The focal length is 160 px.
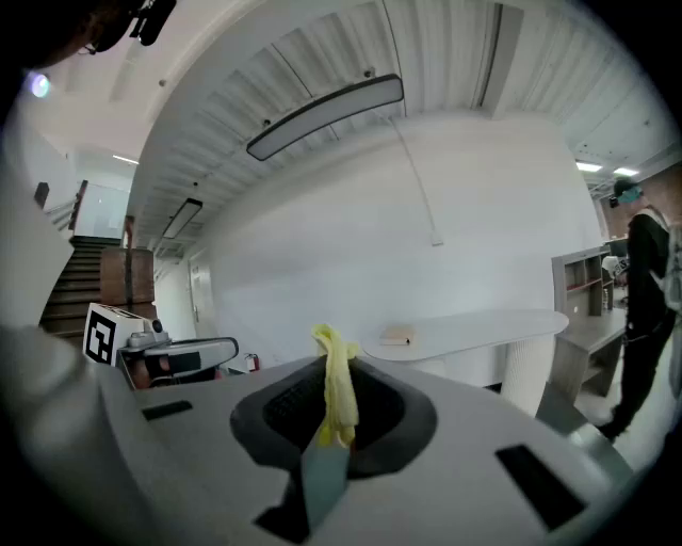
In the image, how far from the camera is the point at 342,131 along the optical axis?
1.331 meters

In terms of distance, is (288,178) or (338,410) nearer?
(338,410)

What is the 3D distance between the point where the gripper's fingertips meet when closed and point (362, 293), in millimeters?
1223

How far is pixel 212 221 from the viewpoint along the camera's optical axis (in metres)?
2.274

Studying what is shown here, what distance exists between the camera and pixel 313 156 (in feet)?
4.982

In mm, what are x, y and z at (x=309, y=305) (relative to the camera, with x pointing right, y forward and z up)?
(-281, 1497, -296)

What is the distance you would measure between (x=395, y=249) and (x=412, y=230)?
0.196 meters

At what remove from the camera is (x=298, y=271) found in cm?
154.7

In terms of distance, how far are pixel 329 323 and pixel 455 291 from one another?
1.066 metres

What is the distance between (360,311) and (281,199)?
145.6cm

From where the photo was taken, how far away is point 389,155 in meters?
1.224

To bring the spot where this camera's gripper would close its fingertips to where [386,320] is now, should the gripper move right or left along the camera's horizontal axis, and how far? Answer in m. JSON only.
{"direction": "right", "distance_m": 0.382}

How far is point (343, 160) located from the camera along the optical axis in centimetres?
138.8

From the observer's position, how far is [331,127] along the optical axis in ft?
4.111

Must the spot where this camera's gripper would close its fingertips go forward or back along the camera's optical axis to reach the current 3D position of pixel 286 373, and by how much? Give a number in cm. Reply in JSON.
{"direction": "back", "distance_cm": 3.3}

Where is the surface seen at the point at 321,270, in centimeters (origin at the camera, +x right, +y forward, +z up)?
(-16.3, 145.6, 3.7)

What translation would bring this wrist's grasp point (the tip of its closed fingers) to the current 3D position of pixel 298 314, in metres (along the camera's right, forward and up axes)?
(-0.391, 1.434, -0.340)

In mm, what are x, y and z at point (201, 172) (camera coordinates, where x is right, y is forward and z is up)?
(-1537, 1291, 1146)

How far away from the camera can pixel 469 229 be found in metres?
0.996

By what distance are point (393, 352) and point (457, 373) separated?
42.6cm

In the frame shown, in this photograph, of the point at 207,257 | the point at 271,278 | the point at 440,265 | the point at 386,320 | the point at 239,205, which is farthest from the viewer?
the point at 207,257

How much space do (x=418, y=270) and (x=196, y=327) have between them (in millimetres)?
3874

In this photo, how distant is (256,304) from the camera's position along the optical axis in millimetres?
1777

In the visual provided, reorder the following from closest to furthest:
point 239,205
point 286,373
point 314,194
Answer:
1. point 286,373
2. point 314,194
3. point 239,205

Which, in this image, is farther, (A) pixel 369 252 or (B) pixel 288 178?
(B) pixel 288 178

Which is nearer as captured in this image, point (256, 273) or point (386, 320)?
point (386, 320)

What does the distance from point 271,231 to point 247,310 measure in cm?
102.1
